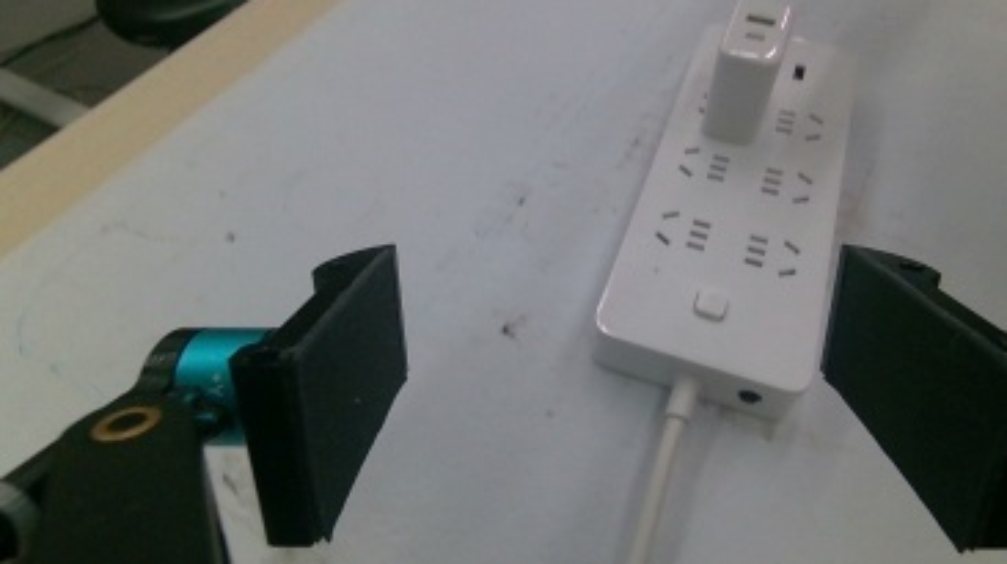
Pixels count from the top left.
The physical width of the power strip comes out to 9 cm.
